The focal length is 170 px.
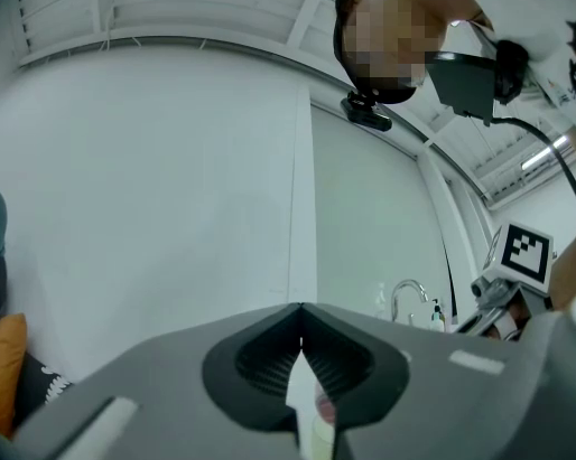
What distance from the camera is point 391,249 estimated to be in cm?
96.5

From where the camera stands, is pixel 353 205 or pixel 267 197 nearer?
pixel 267 197

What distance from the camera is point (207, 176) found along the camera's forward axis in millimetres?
534

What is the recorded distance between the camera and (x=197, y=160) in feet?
1.780

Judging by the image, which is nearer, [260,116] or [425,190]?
[260,116]

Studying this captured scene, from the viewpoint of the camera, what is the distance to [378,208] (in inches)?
41.55

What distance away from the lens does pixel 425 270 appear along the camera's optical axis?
1.031 metres

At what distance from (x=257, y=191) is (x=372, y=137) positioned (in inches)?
60.19

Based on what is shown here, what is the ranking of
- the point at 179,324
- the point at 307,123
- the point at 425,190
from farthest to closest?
the point at 425,190 → the point at 307,123 → the point at 179,324

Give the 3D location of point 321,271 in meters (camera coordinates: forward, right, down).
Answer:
(0.748, 0.149, 0.190)

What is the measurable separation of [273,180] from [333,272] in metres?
0.492

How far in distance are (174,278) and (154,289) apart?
6.1cm

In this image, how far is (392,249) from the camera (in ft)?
3.181

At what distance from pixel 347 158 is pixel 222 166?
93.8cm

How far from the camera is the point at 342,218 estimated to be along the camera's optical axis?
2.965 ft

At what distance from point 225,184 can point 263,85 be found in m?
0.832

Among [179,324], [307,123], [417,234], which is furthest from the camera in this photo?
[417,234]

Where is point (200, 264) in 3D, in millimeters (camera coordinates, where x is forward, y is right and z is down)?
(432, -238, 94)

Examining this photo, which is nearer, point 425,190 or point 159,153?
point 159,153

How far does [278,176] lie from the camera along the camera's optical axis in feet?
2.059

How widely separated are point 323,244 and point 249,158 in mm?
507

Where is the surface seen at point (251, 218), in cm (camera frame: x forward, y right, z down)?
(52.9, -11.5, -3.5)

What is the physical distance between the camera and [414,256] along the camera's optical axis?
102.7 cm
